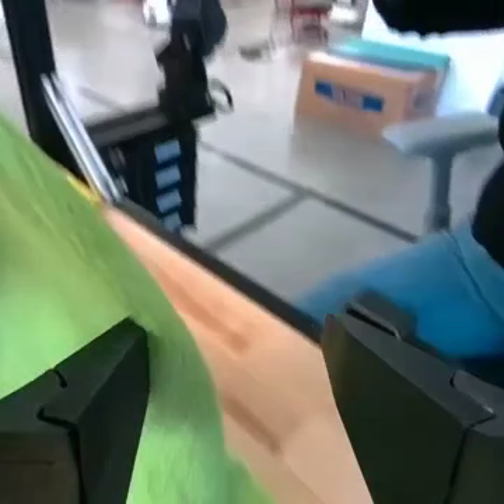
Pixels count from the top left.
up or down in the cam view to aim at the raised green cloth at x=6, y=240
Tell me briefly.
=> Up in the wrist-cam view.
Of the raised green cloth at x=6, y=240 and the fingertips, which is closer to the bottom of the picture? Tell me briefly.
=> The fingertips are nearer the bottom of the picture than the raised green cloth at x=6, y=240.
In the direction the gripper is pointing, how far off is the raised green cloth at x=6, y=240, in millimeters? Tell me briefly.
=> Approximately 9 mm.
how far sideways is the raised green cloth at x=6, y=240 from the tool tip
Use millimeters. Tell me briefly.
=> I'd say 59 mm to the left.
